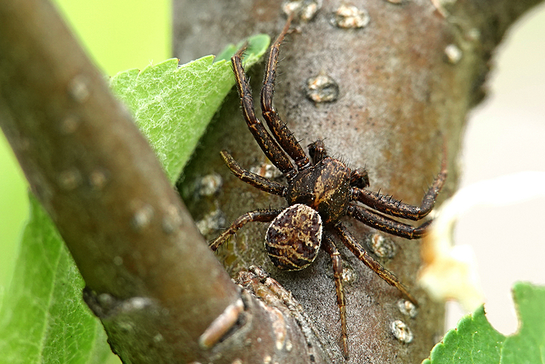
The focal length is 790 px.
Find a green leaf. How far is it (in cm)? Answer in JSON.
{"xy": [180, 100], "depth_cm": 3.6}
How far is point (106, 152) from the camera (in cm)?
2.6
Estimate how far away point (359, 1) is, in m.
0.04
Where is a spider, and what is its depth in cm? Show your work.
Pixel: (316, 194)
Endpoints: (231, 58), (414, 303)
Apparent size = sqrt((414 - 231)^2 + (303 - 58)^2) = 306 px
True size ≈ 1.6 cm
Distance from the camera = focal length * true size / apparent size = 790 * 1.6 / 306 = 4.1 cm
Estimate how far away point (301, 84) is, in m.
0.04
